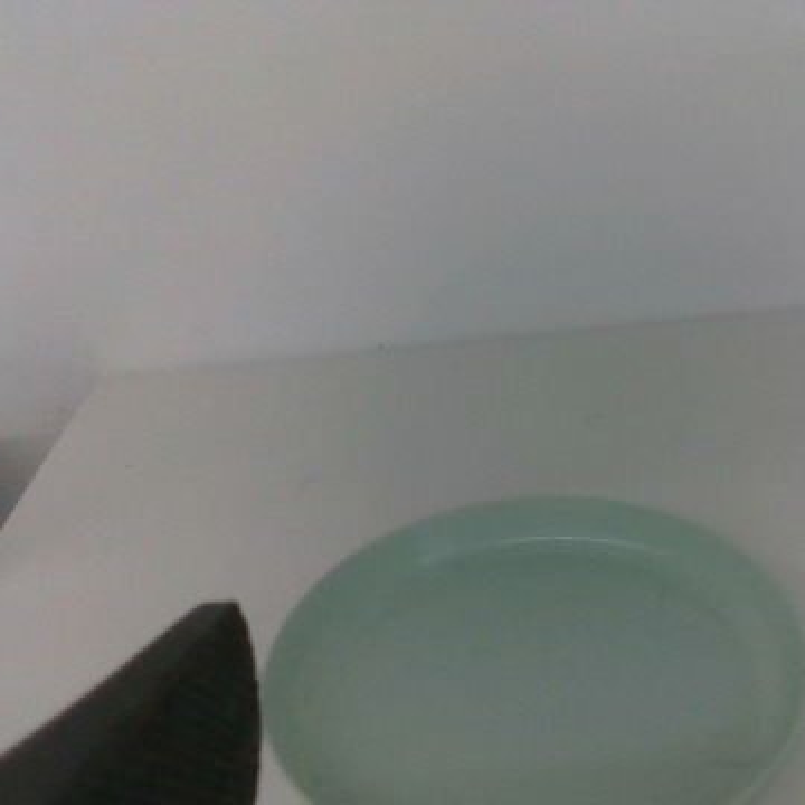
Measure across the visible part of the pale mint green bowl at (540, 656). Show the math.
Actual size ≈ 18.5 cm
Opposite edges: (273, 650), (801, 650)
Apparent size = 801 - 273 = 528 px
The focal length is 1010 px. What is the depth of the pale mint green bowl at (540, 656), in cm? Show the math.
Depth = focal length × actual size / apparent size = 1010 × 18.5 / 528 = 35.4 cm
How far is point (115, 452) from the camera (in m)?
0.56
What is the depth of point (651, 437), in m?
0.53
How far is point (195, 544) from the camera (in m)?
0.47
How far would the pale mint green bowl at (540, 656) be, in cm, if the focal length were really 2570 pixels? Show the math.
Depth = focal length × actual size / apparent size = 2570 × 18.5 / 528 = 90.0 cm
